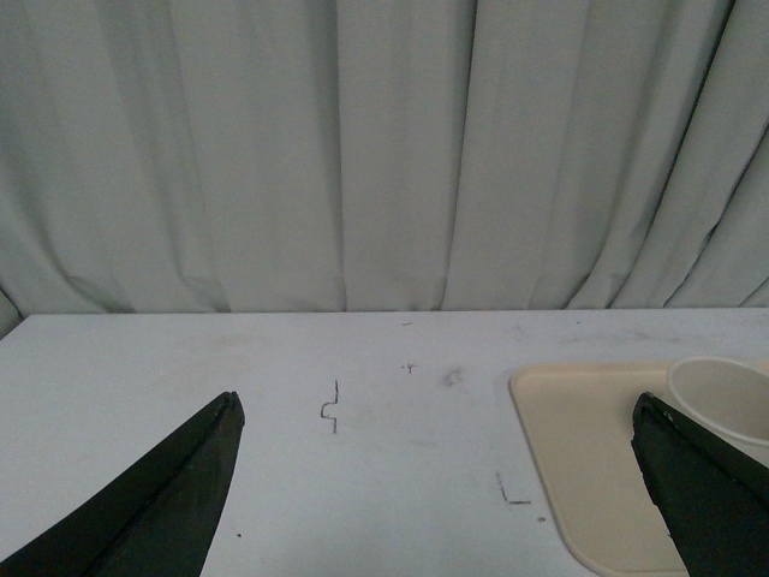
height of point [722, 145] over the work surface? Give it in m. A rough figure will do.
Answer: ~0.22 m
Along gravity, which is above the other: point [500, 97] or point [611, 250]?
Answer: point [500, 97]
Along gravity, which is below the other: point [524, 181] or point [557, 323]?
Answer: point [557, 323]
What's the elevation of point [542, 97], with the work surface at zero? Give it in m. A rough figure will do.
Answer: ~0.26 m
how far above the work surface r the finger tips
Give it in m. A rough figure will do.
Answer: ~0.25 m
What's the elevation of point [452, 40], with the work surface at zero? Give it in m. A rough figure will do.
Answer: ~0.31 m
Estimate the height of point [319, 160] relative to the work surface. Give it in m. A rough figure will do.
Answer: ~0.20 m
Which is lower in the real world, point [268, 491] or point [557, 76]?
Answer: point [268, 491]
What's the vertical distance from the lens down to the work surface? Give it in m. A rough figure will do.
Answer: ~0.32 m
